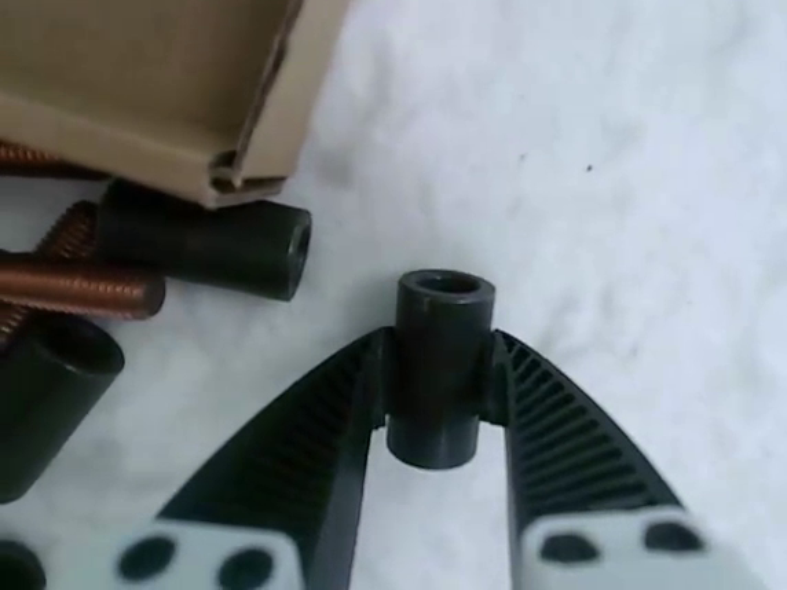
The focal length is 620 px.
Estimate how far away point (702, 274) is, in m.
0.132
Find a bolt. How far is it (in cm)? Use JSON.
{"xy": [83, 285], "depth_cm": 10.7}
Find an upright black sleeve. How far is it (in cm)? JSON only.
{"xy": [443, 317], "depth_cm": 11.1}
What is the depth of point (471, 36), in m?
0.123
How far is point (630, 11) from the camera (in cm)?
12.3
